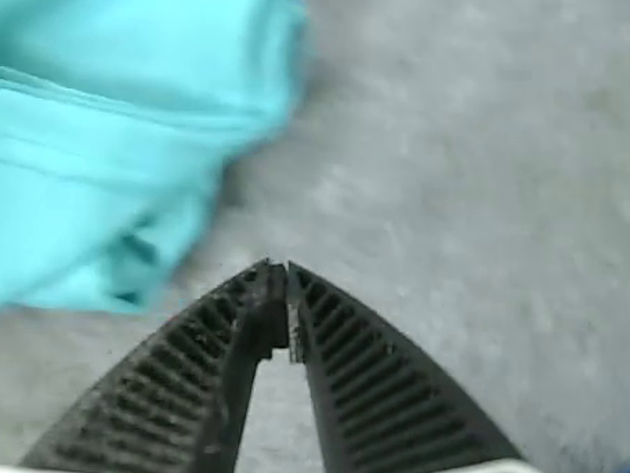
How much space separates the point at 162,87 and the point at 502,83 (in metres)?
0.111

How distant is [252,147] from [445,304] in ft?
0.282

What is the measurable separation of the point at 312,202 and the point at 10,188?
0.091 metres

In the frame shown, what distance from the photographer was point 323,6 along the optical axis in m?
0.196

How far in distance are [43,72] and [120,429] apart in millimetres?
127

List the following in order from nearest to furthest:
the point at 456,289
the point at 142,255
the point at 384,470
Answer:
1. the point at 384,470
2. the point at 142,255
3. the point at 456,289

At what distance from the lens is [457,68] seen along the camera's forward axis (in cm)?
20.6

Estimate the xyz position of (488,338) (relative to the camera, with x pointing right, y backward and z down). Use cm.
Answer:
(6.1, -22.4, 3.6)

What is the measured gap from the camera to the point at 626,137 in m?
0.217

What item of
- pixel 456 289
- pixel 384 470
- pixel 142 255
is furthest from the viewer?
pixel 456 289

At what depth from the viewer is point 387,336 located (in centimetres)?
10.9

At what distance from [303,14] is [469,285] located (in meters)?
0.106

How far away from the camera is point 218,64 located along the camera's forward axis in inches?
6.98

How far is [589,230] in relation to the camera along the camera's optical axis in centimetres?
22.1

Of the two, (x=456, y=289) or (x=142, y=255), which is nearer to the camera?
(x=142, y=255)

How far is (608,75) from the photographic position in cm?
21.3

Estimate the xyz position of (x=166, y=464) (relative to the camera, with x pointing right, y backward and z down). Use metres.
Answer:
(-0.020, -0.084, 0.030)

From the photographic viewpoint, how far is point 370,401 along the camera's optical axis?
96 mm

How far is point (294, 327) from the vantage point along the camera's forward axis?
124 millimetres

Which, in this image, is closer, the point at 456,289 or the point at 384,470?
the point at 384,470

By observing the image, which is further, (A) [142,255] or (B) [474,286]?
(B) [474,286]

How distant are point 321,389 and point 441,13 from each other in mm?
146

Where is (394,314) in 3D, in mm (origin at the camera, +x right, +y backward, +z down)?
(27, -218, 27)
